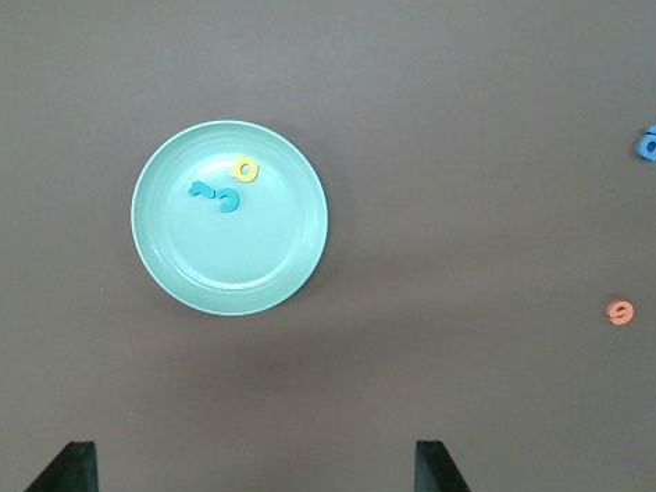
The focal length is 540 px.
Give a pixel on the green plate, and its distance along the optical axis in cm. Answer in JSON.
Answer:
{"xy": [184, 264], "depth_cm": 55.9}

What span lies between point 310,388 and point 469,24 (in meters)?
0.41

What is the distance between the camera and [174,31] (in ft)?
1.73

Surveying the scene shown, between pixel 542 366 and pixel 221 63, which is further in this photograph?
pixel 542 366

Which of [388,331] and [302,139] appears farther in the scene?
[388,331]

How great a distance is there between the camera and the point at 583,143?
0.57m

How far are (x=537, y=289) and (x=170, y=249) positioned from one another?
1.295 ft

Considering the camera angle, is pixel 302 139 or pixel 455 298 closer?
pixel 302 139

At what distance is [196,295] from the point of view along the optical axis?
55.8 cm

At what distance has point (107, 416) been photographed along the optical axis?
0.59m

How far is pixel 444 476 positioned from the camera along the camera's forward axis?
0.13m

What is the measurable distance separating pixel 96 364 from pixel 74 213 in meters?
0.17

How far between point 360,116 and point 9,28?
364 mm

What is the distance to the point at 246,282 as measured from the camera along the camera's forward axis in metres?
0.57

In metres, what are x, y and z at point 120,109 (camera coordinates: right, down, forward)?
(-0.212, -0.140, 0.536)

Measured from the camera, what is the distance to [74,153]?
541 millimetres

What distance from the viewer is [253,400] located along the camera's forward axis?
59.7cm

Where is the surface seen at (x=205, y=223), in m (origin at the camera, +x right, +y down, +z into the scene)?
(-0.128, -0.024, 0.553)
